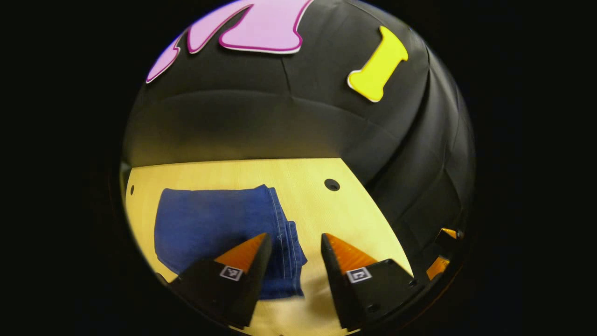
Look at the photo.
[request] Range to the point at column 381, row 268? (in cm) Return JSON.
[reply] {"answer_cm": 5.5}
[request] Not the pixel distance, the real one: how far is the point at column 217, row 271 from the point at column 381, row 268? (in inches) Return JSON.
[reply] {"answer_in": 3.4}
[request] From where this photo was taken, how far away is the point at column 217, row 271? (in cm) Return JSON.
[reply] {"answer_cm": 5.0}
